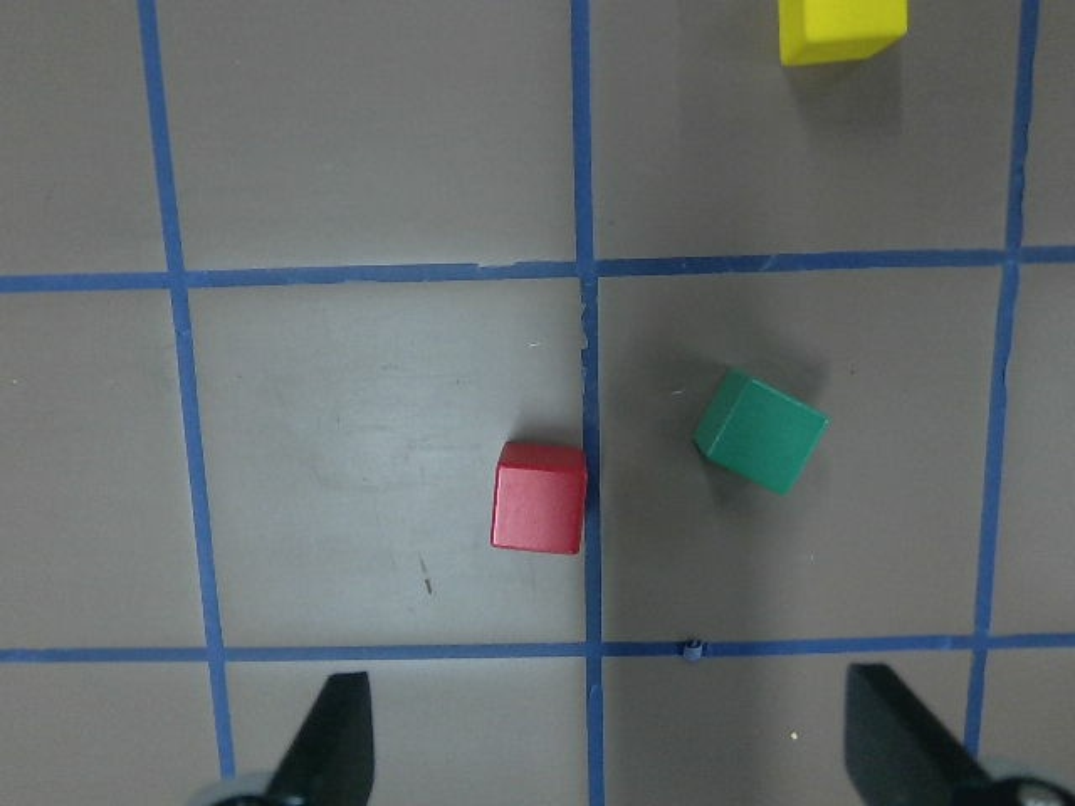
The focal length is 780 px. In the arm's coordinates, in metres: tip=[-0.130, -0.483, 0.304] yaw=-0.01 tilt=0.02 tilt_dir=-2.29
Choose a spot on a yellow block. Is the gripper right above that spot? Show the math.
Yellow block: pixel (823, 32)
Spot straight below the gripper: (574, 434)
Error right in the picture ~ 0.123 m
Error up in the picture ~ 0.205 m
Picture right, in the arm's axes = (cos(yaw), sin(yaw)) = (cos(-0.01), sin(-0.01)) = (1.000, -0.010)
Picture up, in the arm's axes = (-sin(yaw), cos(yaw)) = (0.010, 1.000)
Move = error right * picture right + error up * picture up = 0.123 * (1.000, -0.010) + 0.205 * (0.010, 1.000) = (0.125, 0.204) m
Goal = tip + move = (-0.130, -0.483) + (0.125, 0.204) = (-0.005, -0.279) m
Length of the move = sqrt(0.125**2 + 0.204**2) = 0.239 m
Lined up (within 0.02 m)? 0.239 >= 0.02, so no
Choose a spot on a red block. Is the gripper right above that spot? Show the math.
Red block: pixel (540, 496)
Spot straight below the gripper: (574, 434)
Error right in the picture ~ -0.021 m
Error up in the picture ~ -0.024 m
Picture right, in the arm's axes = (cos(yaw), sin(yaw)) = (cos(-0.01), sin(-0.01)) = (1.000, -0.010)
Picture up, in the arm's axes = (-sin(yaw), cos(yaw)) = (0.010, 1.000)
Move = error right * picture right + error up * picture up = -0.021 * (1.000, -0.010) + (-0.024) * (0.010, 1.000) = (-0.021, -0.024) m
Goal = tip + move = (-0.130, -0.483) + (-0.021, -0.024) = (-0.151, -0.507) m
Length of the move = sqrt((-0.021)**2 + (-0.024)**2) = 0.032 m
Lined up (within 0.02 m)? 0.032 >= 0.02, so no
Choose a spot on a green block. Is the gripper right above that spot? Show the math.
Green block: pixel (763, 435)
Spot straight below the gripper: (574, 434)
Error right in the picture ~ 0.098 m
Error up in the picture ~ 0.006 m
Picture right, in the arm's axes = (cos(yaw), sin(yaw)) = (cos(-0.01), sin(-0.01)) = (1.000, -0.010)
Picture up, in the arm's axes = (-sin(yaw), cos(yaw)) = (0.010, 1.000)
Move = error right * picture right + error up * picture up = 0.098 * (1.000, -0.010) + 0.006 * (0.010, 1.000) = (0.098, 0.005) m
Goal = tip + move = (-0.130, -0.483) + (0.098, 0.005) = (-0.032, -0.478) m
Length of the move = sqrt(0.098**2 + 0.005**2) = 0.098 m
Lined up (within 0.02 m)? 0.098 >= 0.02, so no
